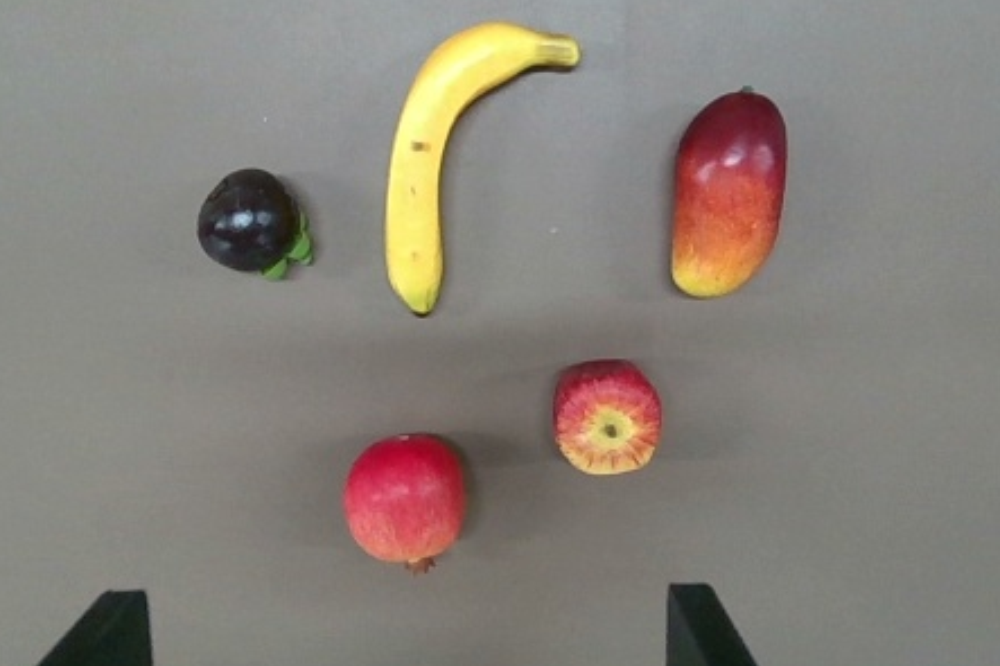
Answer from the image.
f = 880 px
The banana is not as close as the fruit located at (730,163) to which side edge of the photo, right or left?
right
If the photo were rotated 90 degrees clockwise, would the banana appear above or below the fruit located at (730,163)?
above
